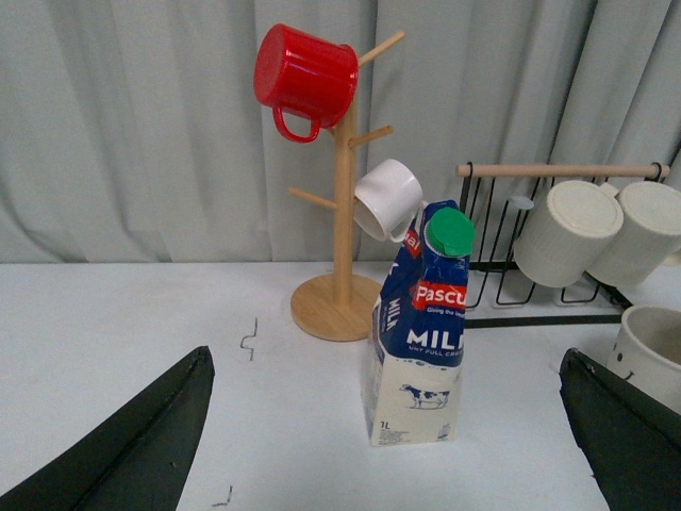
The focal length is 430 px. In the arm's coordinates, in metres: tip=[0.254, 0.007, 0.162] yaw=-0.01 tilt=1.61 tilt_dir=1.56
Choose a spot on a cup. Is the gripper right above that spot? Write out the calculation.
Cup: at (305, 75)
Spot straight below the gripper: below the picture
Error right in the picture ≈ -0.037 m
Error up in the picture ≈ 0.292 m
Picture right, in the arm's axes = (cos(yaw), sin(yaw)) = (cos(-0.01), sin(-0.01)) = (1.000, -0.010)
Picture up, in the arm's axes = (-sin(yaw), cos(yaw)) = (0.010, 1.000)
Move = error right × picture right + error up × picture up = -0.037 × (1.000, -0.010) + 0.292 × (0.010, 1.000) = (-0.034, 0.292) m
Target = tip + move = (0.254, 0.007) + (-0.034, 0.292) = (0.220, 0.299) m
Length of the move = √((-0.034)² + 0.292²) = 0.294 m
Lined up (within 0.02 m)? 0.294 ≥ 0.02, so no
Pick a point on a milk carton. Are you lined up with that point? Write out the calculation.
Milk carton: at (415, 353)
Spot straight below the gripper: below the picture
Error right in the picture ≈ 0.048 m
Error up in the picture ≈ 0.153 m
Picture right, in the arm's axes = (cos(yaw), sin(yaw)) = (cos(-0.01), sin(-0.01)) = (1.000, -0.010)
Picture up, in the arm's axes = (-sin(yaw), cos(yaw)) = (0.010, 1.000)
Move = error right × picture right + error up × picture up = 0.048 × (1.000, -0.010) + 0.153 × (0.010, 1.000) = (0.050, 0.153) m
Target = tip + move = (0.254, 0.007) + (0.050, 0.153) = (0.304, 0.160) m
Length of the move = √(0.050² + 0.153²) = 0.161 m
Lined up (within 0.02 m)? 0.161 ≥ 0.02, so no
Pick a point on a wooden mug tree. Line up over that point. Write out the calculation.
Wooden mug tree: at (332, 306)
Spot straight below the gripper: below the picture
Error right in the picture ≈ -0.010 m
Error up in the picture ≈ 0.354 m
Picture right, in the arm's axes = (cos(yaw), sin(yaw)) = (cos(-0.01), sin(-0.01)) = (1.000, -0.010)
Picture up, in the arm's axes = (-sin(yaw), cos(yaw)) = (0.010, 1.000)
Move = error right × picture right + error up × picture up = -0.010 × (1.000, -0.010) + 0.354 × (0.010, 1.000) = (-0.006, 0.354) m
Target = tip + move = (0.254, 0.007) + (-0.006, 0.354) = (0.248, 0.361) m
Length of the move = √((-0.006)² + 0.354²) = 0.354 m
Lined up before moving (within 0.02 m)? 0.354 ≥ 0.02, so no
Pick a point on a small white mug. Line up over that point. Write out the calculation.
Small white mug: at (388, 194)
Spot straight below the gripper: below the picture
Error right in the picture ≈ 0.047 m
Error up in the picture ≈ 0.356 m
Picture right, in the arm's axes = (cos(yaw), sin(yaw)) = (cos(-0.01), sin(-0.01)) = (1.000, -0.010)
Picture up, in the arm's axes = (-sin(yaw), cos(yaw)) = (0.010, 1.000)
Move = error right × picture right + error up × picture up = 0.047 × (1.000, -0.010) + 0.356 × (0.010, 1.000) = (0.051, 0.356) m
Target = tip + move = (0.254, 0.007) + (0.051, 0.356) = (0.305, 0.363) m
Length of the move = √(0.051² + 0.356²) = 0.360 m
Lined up before moving (within 0.02 m)? 0.360 ≥ 0.02, so no
